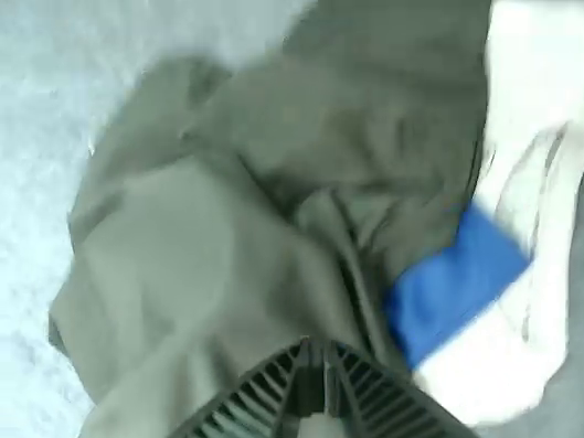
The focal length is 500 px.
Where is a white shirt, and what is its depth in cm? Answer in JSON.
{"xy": [541, 134], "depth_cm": 25.4}
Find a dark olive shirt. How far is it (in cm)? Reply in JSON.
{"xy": [221, 221], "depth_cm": 23.3}
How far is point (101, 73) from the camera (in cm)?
32.2
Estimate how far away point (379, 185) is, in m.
0.264
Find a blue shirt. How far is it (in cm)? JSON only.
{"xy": [454, 281], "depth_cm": 25.5}
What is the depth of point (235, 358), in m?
0.211
